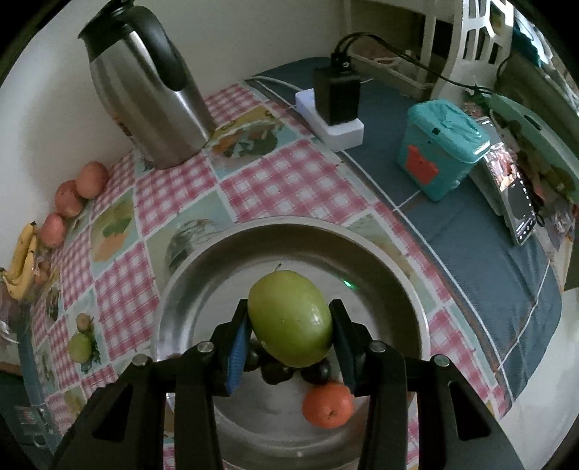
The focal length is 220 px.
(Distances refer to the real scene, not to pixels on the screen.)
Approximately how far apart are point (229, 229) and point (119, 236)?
0.664 ft

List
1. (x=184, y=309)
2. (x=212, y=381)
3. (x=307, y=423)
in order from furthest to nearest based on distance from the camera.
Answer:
(x=184, y=309) > (x=307, y=423) > (x=212, y=381)

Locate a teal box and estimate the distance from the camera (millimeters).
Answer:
[440, 152], 149 millimeters

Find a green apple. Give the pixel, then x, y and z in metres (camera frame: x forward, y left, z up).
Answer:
(291, 318), at (0.091, -0.001, -0.030)

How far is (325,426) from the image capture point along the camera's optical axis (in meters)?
0.12

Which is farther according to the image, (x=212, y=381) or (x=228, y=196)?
(x=228, y=196)

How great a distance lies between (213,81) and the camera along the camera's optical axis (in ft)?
1.05

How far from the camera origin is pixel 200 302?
19.5cm

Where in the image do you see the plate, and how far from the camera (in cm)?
(224, 260), 19.6 cm

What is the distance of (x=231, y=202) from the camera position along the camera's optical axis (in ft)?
0.78

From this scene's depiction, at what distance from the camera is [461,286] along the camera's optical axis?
0.17m

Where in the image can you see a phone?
(521, 210)

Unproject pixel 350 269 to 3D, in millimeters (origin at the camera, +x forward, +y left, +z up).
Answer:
(183, -52, -18)

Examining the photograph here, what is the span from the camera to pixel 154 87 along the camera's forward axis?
17.3 centimetres

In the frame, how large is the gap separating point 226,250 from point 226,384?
140 mm

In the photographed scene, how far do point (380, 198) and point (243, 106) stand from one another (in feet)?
0.87

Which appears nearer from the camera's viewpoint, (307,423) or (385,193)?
(307,423)

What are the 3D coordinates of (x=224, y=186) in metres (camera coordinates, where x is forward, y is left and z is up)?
(0.246, 0.075, 0.073)

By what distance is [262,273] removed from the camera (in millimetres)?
201

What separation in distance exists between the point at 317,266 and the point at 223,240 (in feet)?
0.28

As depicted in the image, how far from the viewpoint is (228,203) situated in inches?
9.33
